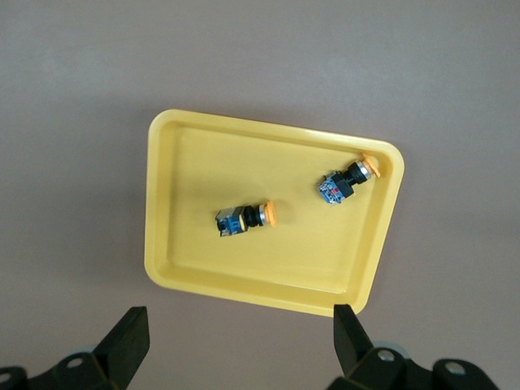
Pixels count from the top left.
true width of the yellow tray at (x=162, y=203): 0.330 meters
